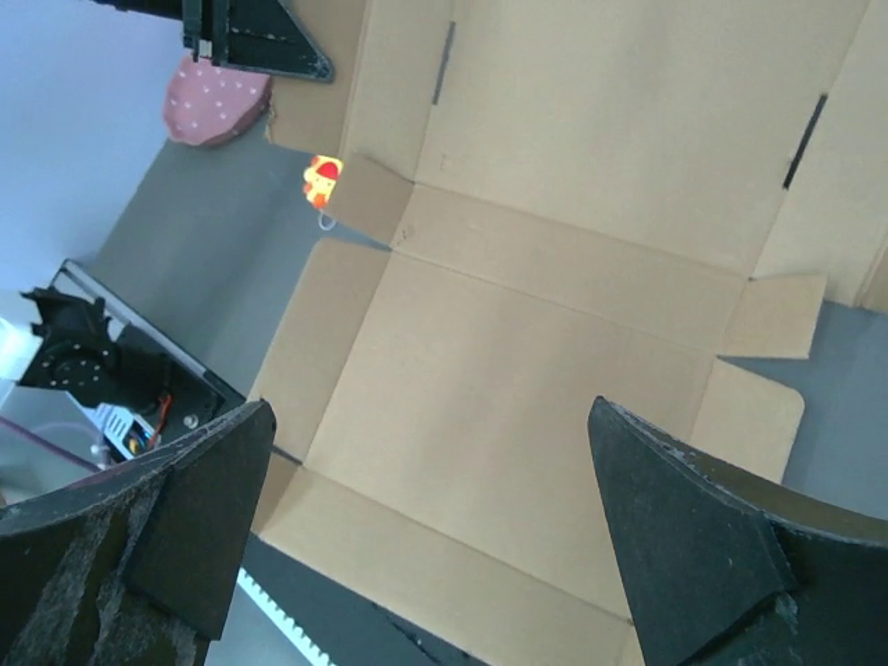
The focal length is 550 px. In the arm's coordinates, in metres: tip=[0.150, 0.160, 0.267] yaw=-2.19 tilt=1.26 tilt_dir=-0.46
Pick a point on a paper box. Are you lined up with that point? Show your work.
Paper box: pixel (565, 167)
Where the gripper would land, going straight down: (597, 488)
Error right in the image ≈ 0.007 m (measured in the arm's xy plane; from this camera angle, the point appears left of the landing spot)
Error up in the image ≈ 0.223 m
Image right, in the arm's axes = (cos(yaw), sin(yaw)) = (cos(-2.19), sin(-2.19)) = (-0.580, -0.814)
Image up, in the arm's axes = (-sin(yaw), cos(yaw)) = (0.814, -0.580)
Move = error right × image right + error up × image up = 0.007 × (-0.580, -0.814) + 0.223 × (0.814, -0.580) = (0.177, -0.135) m
New position = tip + move = (0.150, 0.160) + (0.177, -0.135) = (0.327, 0.025) m
Length of the move = √(0.177² + (-0.135)²) = 0.223 m
Lined up (within 0.02 m)? 0.223 ≥ 0.02, so no
